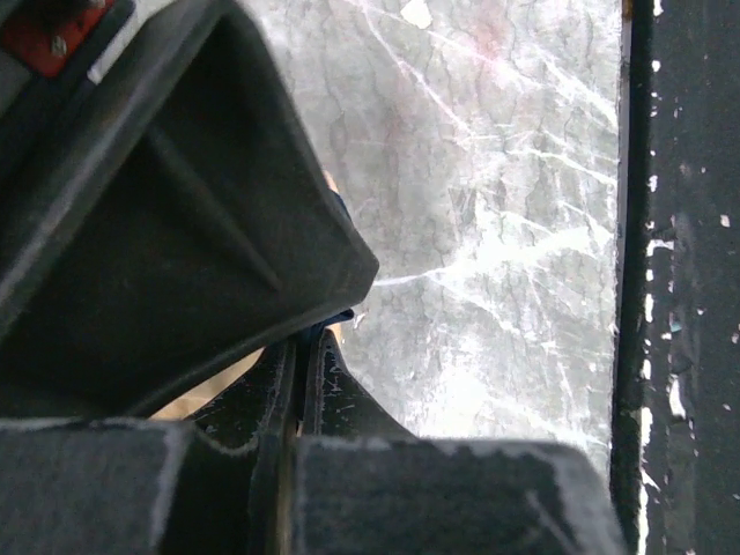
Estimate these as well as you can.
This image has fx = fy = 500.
depth at pixel x=446, y=153 - 168 millimeters
depth at pixel x=576, y=359 - 176 millimeters
depth at pixel x=229, y=268 - 90 millimeters
depth at pixel x=124, y=249 - 73 millimeters
